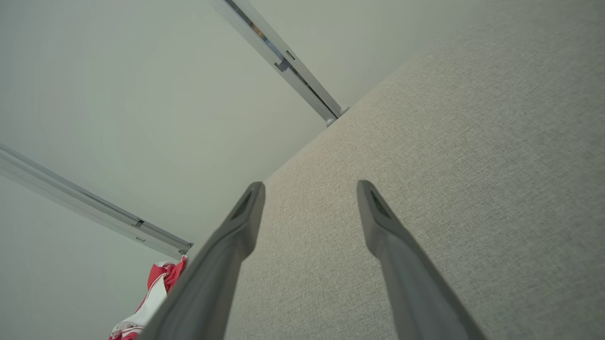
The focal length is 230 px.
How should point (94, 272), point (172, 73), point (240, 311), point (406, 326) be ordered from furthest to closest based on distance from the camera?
point (94, 272) > point (172, 73) > point (240, 311) > point (406, 326)

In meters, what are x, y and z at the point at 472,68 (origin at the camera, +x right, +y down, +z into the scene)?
(0.211, -0.125, 0.283)

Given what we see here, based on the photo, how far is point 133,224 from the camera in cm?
108.8

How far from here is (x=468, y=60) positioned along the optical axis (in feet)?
0.978

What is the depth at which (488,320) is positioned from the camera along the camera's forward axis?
5.83 inches

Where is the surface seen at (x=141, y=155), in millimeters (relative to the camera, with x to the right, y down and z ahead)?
(-635, -56, 910)

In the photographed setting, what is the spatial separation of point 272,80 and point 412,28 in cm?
45.4

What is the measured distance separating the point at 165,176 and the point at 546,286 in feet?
3.641

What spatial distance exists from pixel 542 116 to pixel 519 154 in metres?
0.042

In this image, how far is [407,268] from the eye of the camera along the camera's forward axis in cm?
6.8

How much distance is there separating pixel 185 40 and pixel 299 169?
1.880 ft

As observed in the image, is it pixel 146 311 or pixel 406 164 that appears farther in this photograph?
pixel 146 311

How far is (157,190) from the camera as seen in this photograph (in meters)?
1.013

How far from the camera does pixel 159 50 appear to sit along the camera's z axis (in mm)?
701

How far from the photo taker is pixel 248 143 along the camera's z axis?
901 mm

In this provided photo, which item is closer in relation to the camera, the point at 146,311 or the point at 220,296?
the point at 220,296

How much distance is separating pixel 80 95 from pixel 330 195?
3.153ft

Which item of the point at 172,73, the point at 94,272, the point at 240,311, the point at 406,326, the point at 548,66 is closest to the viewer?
the point at 406,326

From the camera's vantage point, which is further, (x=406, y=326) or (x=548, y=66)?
(x=548, y=66)

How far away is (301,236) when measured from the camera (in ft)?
1.043

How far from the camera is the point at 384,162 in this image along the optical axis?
28.9 cm

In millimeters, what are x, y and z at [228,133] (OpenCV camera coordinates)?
(-277, -132, 874)

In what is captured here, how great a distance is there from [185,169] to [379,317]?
0.947 meters
